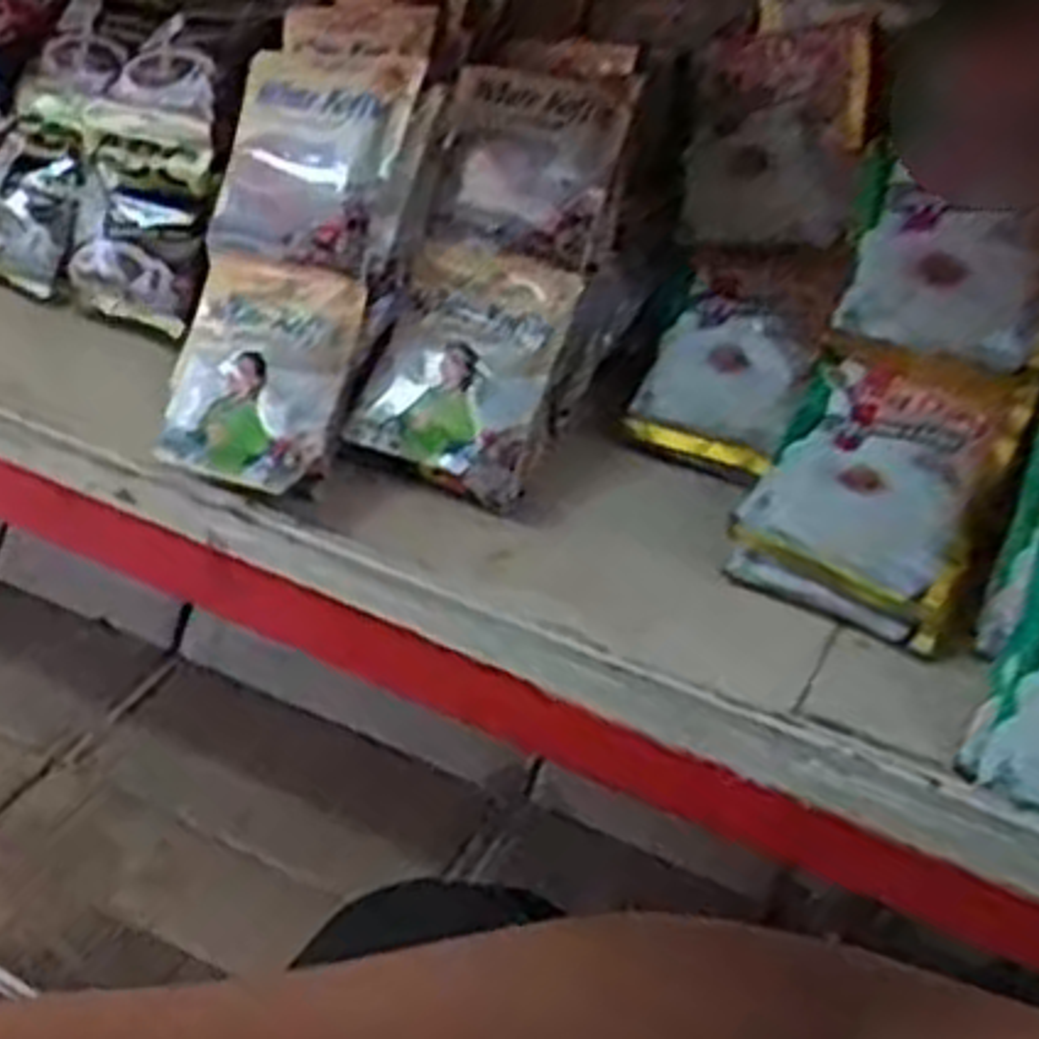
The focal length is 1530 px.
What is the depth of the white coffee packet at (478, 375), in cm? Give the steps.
Opposite edges: (527, 257), (432, 480)
Actual size ≈ 11.4 cm
Size in pixels = √((527 − 432)² + (480 − 257)²) = 242 px
Depth = focal length × actual size ÷ size in pixels = 1530 × 11.4 ÷ 242 = 72.1 cm
